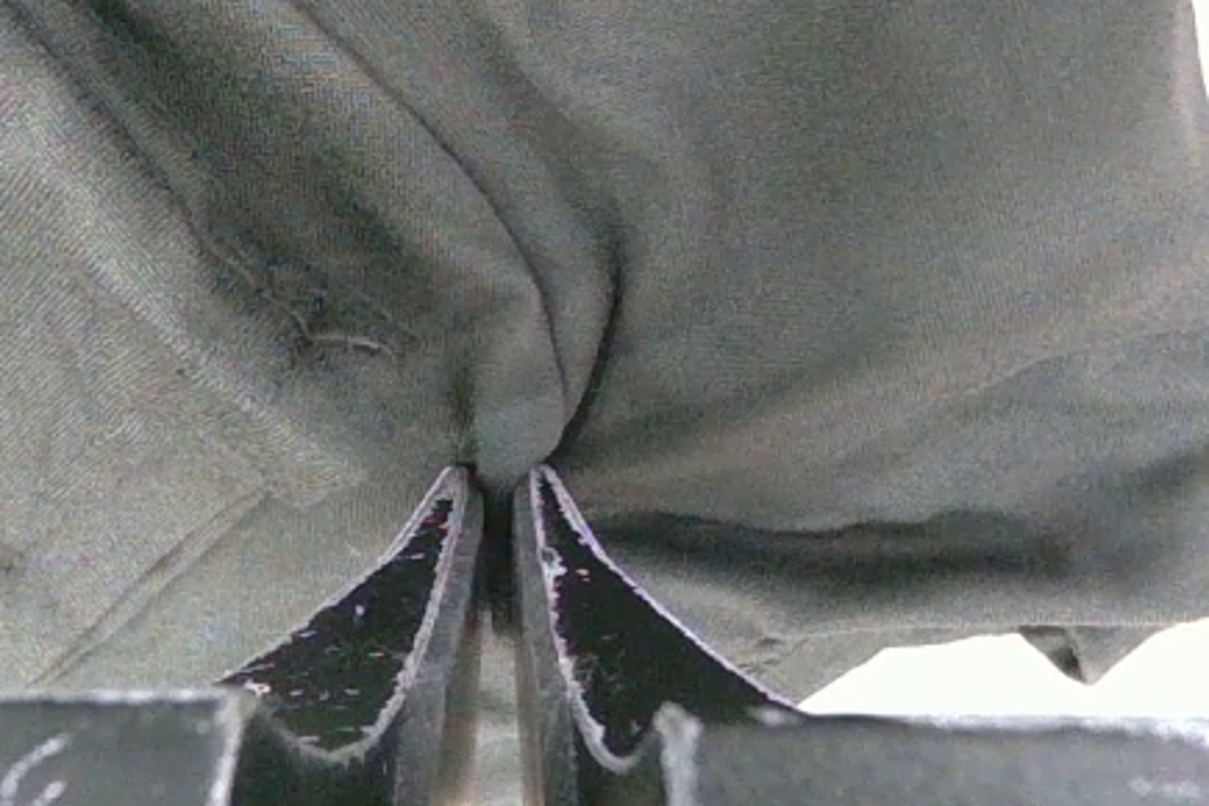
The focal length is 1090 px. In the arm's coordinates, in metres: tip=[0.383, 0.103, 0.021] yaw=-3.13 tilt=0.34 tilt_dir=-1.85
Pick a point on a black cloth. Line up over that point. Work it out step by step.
Black cloth: pixel (220, 104)
Where the gripper would land: (497, 490)
Gap right in the image ≈ -0.029 m
Gap up in the image ≈ 0.056 m
Image right, in the arm's axes = (cos(yaw), sin(yaw)) = (cos(-3.13), sin(-3.13)) = (-1.000, -0.012)
Image up, in the arm's axes = (-sin(yaw), cos(yaw)) = (0.012, -1.000)
Move = gap right × image right + gap up × image up = -0.029 × (-1.000, -0.012) + 0.056 × (0.012, -1.000) = (0.030, -0.056) m
New position = tip + move = (0.383, 0.103) + (0.030, -0.056) = (0.413, 0.047) m
Distance to move = √(0.030² + (-0.056)²) = 0.064 m
Lined up before moving (within 0.02 m)? 0.064 ≥ 0.02, so no
